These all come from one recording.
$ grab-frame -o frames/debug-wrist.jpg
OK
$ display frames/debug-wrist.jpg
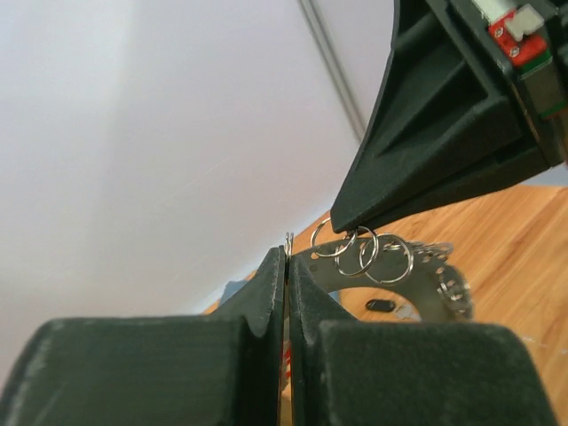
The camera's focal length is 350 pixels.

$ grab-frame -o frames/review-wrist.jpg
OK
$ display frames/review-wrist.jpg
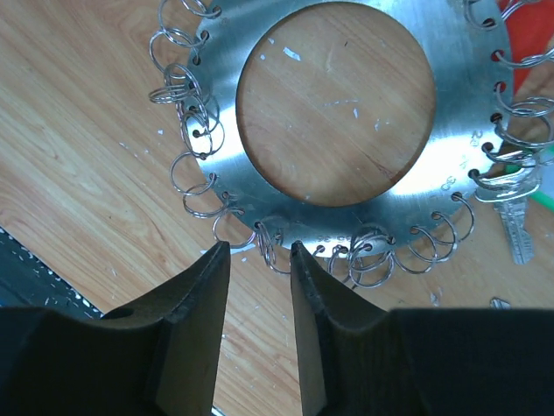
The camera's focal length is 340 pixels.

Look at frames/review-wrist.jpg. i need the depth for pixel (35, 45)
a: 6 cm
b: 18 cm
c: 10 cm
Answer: b
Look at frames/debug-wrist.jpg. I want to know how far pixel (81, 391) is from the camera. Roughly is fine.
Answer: 3 cm
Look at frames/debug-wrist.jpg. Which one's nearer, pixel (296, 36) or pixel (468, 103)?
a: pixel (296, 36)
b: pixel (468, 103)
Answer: b
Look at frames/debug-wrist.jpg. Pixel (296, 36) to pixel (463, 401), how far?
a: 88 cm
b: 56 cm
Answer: a
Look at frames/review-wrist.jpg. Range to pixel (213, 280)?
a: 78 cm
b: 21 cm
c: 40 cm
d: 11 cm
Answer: d
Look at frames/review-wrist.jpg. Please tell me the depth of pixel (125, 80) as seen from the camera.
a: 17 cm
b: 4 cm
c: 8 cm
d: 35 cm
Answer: a
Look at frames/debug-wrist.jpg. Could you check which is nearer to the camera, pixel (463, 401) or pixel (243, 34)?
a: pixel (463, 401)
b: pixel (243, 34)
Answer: a
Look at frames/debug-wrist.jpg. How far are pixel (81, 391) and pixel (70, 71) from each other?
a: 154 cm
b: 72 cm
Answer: b
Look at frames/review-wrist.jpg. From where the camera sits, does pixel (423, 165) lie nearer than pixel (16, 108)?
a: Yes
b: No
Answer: a
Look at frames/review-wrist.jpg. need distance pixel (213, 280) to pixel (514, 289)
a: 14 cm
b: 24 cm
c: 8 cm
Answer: a
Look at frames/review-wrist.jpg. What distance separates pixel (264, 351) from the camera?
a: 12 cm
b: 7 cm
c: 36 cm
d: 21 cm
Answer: d
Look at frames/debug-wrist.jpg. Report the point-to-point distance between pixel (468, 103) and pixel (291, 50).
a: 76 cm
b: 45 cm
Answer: a
